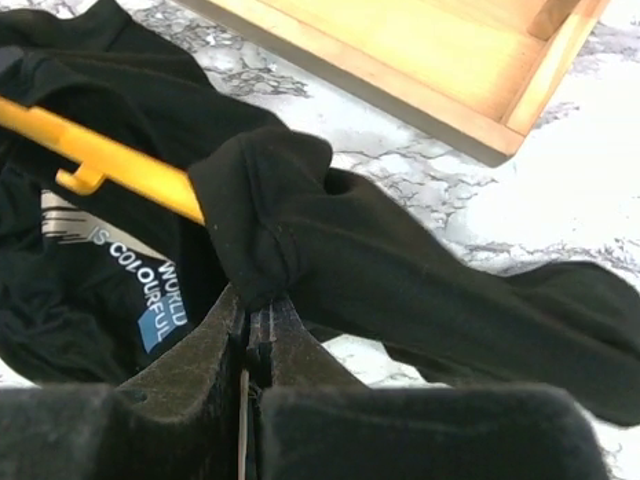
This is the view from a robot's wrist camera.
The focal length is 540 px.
Which is closest to the camera between pixel (368,169) and pixel (332,362)? Tell me briefly.
Answer: The nearer to the camera, of pixel (368,169) and pixel (332,362), is pixel (332,362).
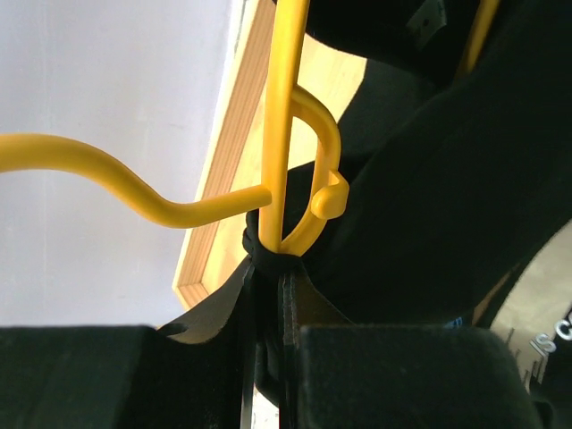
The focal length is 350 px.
Which is closest to the camera between pixel (58,59) and pixel (309,304)? Tell me briefly.
Answer: The nearer to the camera, of pixel (58,59) and pixel (309,304), is pixel (309,304).
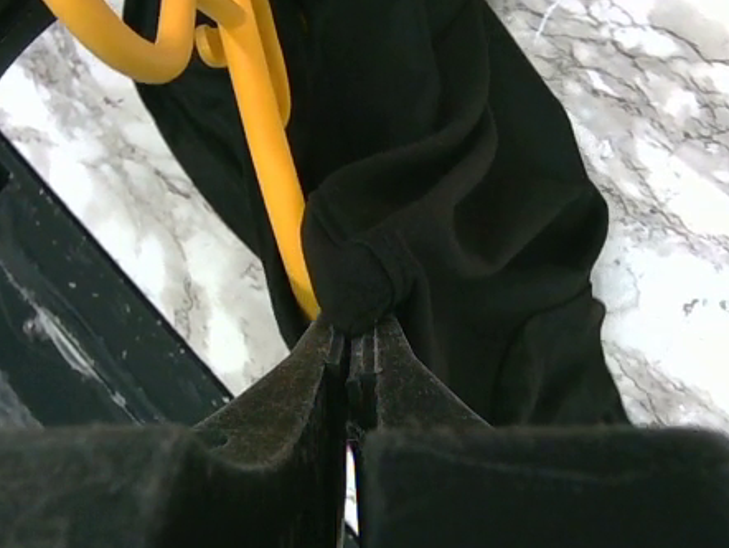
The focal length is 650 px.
Which is closest to the camera between pixel (132,98) and pixel (182,494)? Tell me briefly.
Answer: The nearer to the camera, of pixel (132,98) and pixel (182,494), is pixel (182,494).
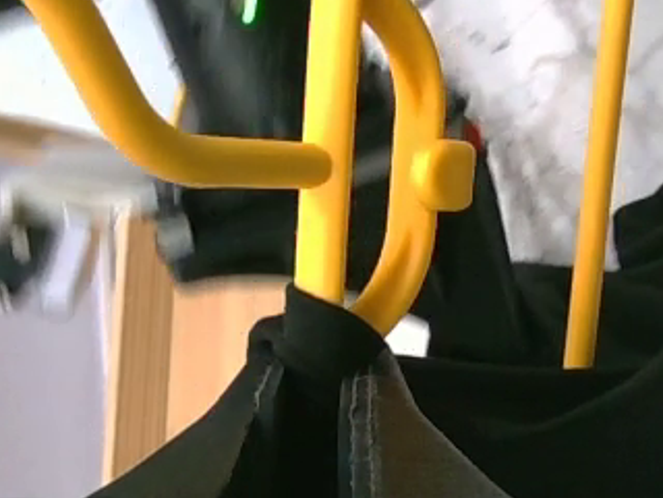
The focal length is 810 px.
Which is closest to the camera between pixel (40,94) and pixel (417,1)? Tell me briefly.
Answer: The nearer to the camera, of pixel (40,94) and pixel (417,1), is pixel (417,1).
